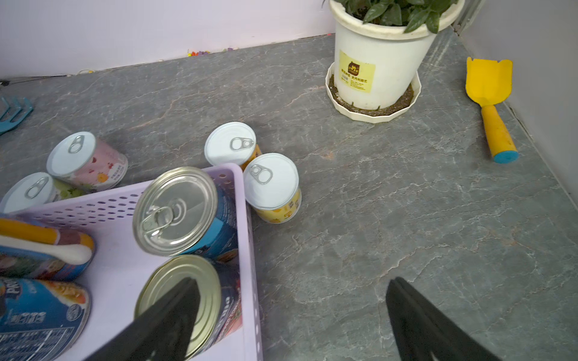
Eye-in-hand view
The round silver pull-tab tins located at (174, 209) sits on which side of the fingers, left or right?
Left.
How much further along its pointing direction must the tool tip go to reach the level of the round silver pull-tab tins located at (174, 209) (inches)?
4.0 inches.
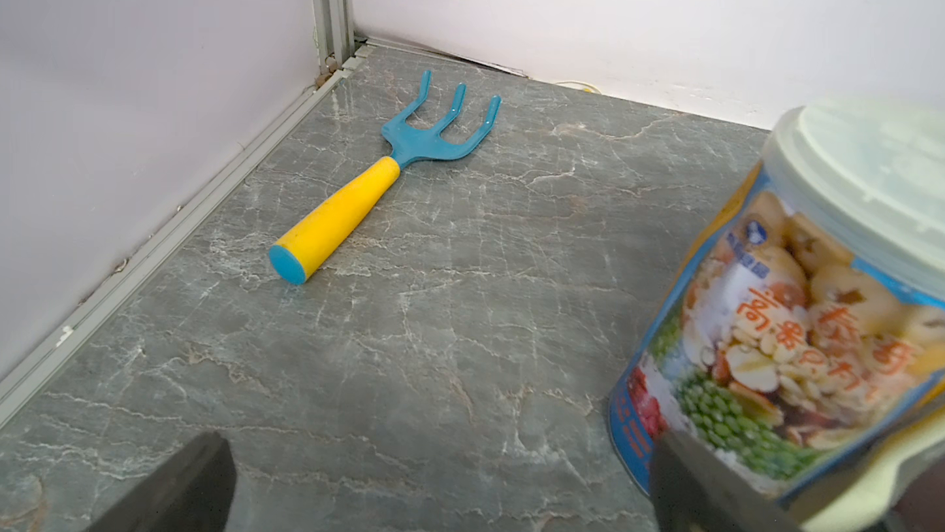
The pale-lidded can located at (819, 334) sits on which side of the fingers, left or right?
Right.
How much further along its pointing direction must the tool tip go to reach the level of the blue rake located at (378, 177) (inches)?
7.9 inches.
